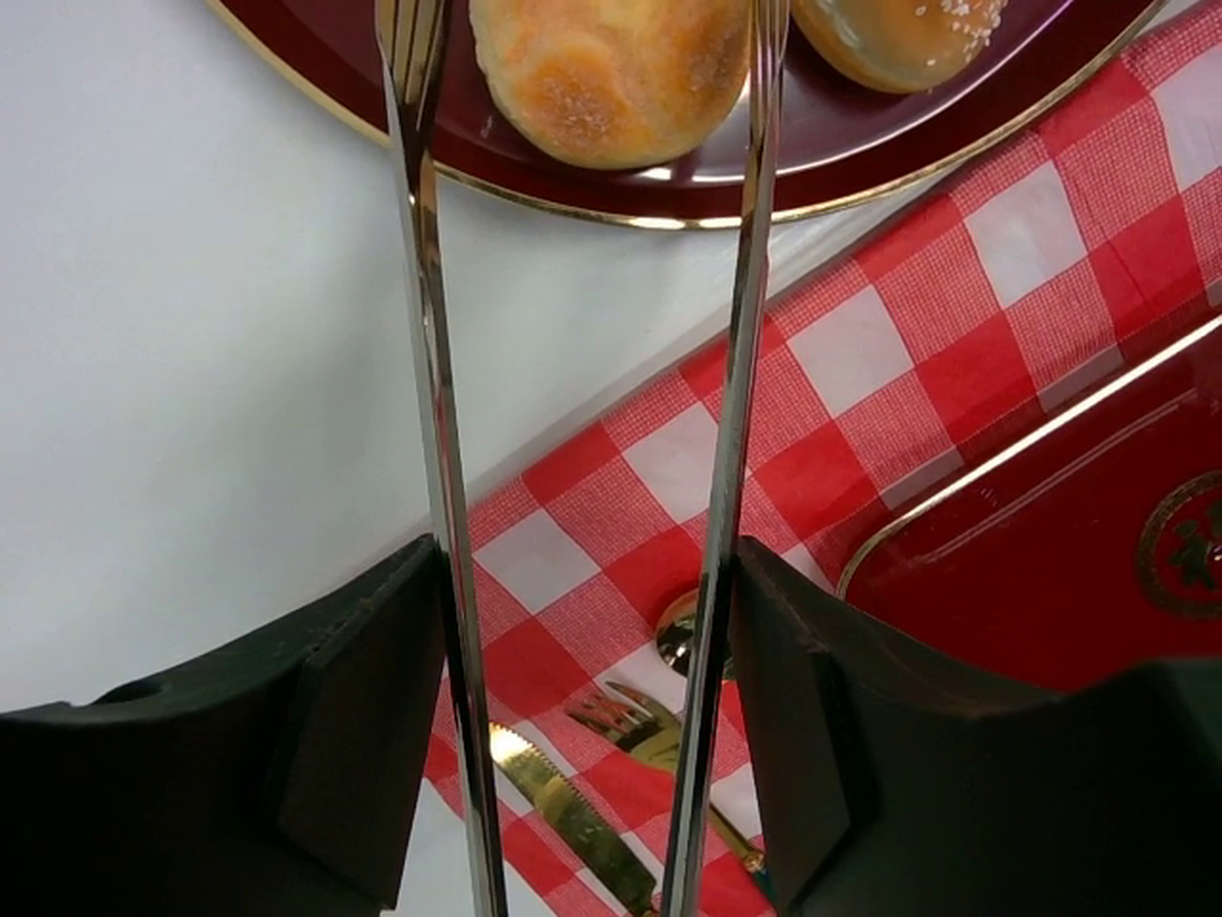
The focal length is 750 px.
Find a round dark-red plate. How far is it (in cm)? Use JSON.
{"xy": [854, 144], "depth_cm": 20.1}
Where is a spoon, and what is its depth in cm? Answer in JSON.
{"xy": [676, 625], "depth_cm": 24.6}
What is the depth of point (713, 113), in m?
0.177
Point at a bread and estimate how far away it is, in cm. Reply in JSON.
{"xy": [898, 46], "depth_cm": 17.2}
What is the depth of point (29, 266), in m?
0.210
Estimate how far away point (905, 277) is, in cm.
21.1
